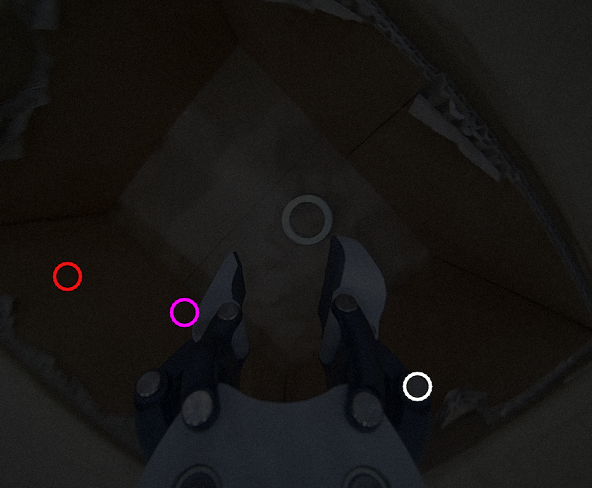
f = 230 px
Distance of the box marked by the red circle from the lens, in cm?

17.6 centimeters

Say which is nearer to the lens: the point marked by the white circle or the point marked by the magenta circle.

The point marked by the white circle

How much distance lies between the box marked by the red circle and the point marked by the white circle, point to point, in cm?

24.6 centimeters

